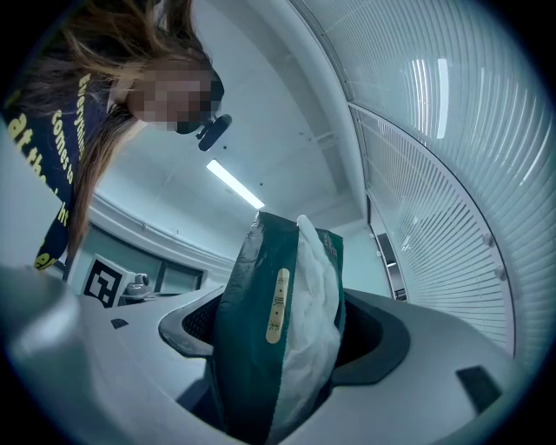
> From the camera's point of view, is the spot at pixel x=348, y=115 or the spot at pixel x=190, y=161 farther away?
A. the spot at pixel x=190, y=161
B. the spot at pixel x=348, y=115
A
> From the camera's point of view, is the spot at pixel x=372, y=290 or the spot at pixel x=254, y=187 farther away?
A. the spot at pixel x=254, y=187
B. the spot at pixel x=372, y=290
A
> From the camera's point of view, is the spot at pixel x=233, y=162 or the spot at pixel x=387, y=215 farther away?
A. the spot at pixel x=233, y=162
B. the spot at pixel x=387, y=215
A
> How much distance separates the camera from the spot at pixel x=249, y=145?
A. 200 cm
B. 103 cm
A
> Taking depth into account, what's the distance between the spot at pixel x=387, y=215 and the spot at pixel x=190, y=161?
A. 1220 cm
B. 152 cm
C. 610 cm
D. 305 cm
D
